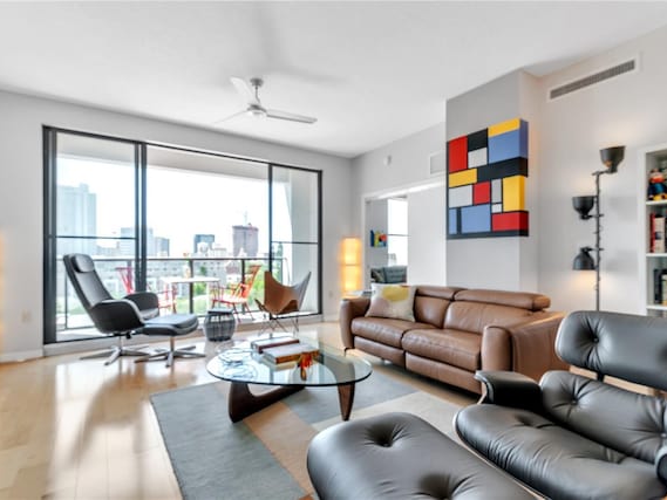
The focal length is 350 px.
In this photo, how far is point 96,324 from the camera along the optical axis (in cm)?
328

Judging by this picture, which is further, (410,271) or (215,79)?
(410,271)

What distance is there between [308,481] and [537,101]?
3854mm

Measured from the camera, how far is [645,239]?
257 centimetres

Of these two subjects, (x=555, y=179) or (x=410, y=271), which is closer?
(x=555, y=179)

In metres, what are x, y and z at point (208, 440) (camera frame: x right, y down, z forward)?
(-0.76, 1.15, 2.05)

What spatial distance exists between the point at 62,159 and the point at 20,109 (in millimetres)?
604

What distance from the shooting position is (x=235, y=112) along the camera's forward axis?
423cm

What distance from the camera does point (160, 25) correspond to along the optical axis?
2577 mm

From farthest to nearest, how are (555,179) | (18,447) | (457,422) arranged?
(555,179), (18,447), (457,422)

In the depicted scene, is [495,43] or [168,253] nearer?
[495,43]

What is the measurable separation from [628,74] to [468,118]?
1293 millimetres

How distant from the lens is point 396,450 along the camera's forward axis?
1.26 meters

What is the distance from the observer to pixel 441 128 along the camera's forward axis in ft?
15.5

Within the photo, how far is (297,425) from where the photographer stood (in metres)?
2.26

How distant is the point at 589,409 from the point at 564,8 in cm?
264

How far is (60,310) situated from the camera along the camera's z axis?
3896 mm

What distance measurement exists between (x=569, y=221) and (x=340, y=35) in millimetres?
2657

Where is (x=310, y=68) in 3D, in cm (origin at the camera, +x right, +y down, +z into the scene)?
(-23, -172, 326)

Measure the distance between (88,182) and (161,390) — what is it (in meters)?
2.83

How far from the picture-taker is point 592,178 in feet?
10.4

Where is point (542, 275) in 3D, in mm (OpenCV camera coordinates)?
(2059, 256, 3527)

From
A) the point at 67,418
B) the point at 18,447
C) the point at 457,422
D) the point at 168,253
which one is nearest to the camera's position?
the point at 457,422
